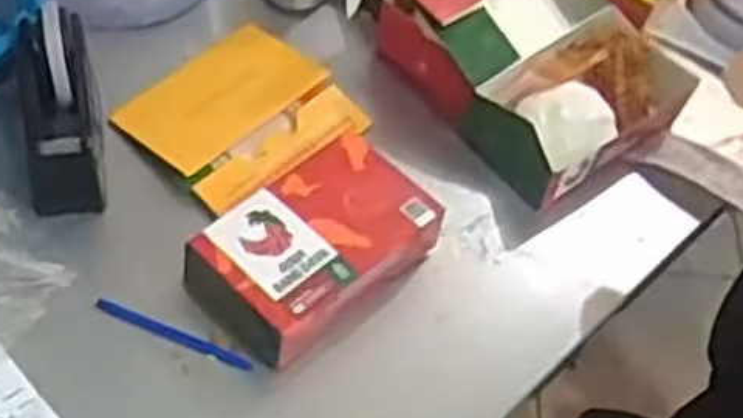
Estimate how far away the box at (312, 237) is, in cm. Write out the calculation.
Edge pixels: (212, 320), (403, 171)
Actual span parallel to the image plane ≈ 19.3 cm
Span in the image = √((403 − 212)² + (320 − 171)²) = 242 px
Focal length ≈ 1030 px
Distance from the camera = focal length × actual span / span in the image = 1030 × 19.3 / 242 = 82.1 cm
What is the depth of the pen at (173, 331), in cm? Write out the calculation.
Edge pixels: (95, 302), (253, 367)
Actual span parallel to the image plane ≈ 13.5 cm
Span in the image = √((253 − 95)² + (367 − 302)²) = 171 px
Distance from the camera = focal length × actual span / span in the image = 1030 × 13.5 / 171 = 81.3 cm
